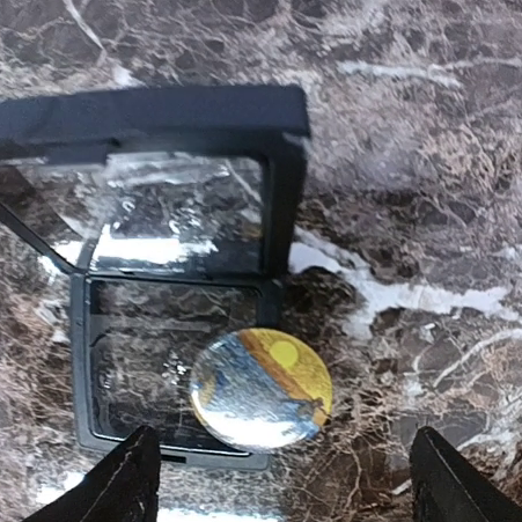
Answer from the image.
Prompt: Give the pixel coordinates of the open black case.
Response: (174, 317)

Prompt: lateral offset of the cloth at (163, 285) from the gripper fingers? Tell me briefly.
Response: I'd need a view that shows the cloth, and this one doesn't.

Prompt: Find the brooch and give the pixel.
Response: (262, 389)

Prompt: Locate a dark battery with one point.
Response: I can't tell, because I don't see any dark battery.

